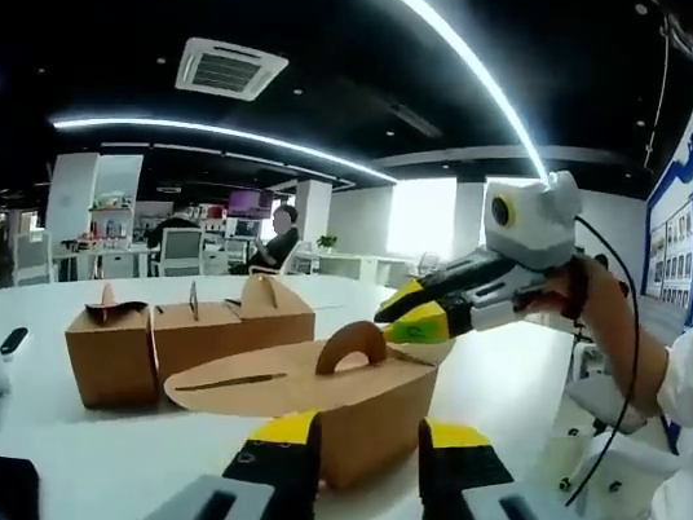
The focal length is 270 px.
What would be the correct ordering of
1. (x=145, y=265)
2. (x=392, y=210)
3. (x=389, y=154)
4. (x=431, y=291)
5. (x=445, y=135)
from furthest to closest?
(x=392, y=210) → (x=389, y=154) → (x=445, y=135) → (x=145, y=265) → (x=431, y=291)

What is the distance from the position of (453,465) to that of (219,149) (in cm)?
562.9

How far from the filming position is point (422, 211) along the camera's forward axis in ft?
16.052

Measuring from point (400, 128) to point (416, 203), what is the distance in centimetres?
171.5

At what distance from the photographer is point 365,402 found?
0.144 m

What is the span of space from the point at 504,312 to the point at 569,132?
3706 mm

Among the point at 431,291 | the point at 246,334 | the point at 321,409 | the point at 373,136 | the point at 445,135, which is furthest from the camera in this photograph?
the point at 373,136

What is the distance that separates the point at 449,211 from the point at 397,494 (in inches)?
193.09

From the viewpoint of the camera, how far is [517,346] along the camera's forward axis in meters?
0.482

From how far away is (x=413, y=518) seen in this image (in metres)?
0.113

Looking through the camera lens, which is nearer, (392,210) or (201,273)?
(201,273)

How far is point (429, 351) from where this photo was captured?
0.708 ft

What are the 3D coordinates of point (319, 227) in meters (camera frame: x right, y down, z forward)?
(-0.572, -0.715, 5.861)

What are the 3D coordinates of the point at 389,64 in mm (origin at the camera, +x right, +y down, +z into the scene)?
(382, -1952, 2158)

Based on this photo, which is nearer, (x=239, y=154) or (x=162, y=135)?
(x=162, y=135)

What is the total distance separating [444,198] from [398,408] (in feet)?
16.296

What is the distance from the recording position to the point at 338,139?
4170 mm

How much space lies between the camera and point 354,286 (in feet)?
3.668

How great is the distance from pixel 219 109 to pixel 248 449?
13.090 feet

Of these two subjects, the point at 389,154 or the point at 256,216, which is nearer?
the point at 256,216

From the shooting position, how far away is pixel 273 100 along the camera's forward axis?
9.614 feet

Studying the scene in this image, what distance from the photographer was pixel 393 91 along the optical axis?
2.654m

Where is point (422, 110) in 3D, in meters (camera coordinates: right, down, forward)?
(0.909, -1.916, 2.987)
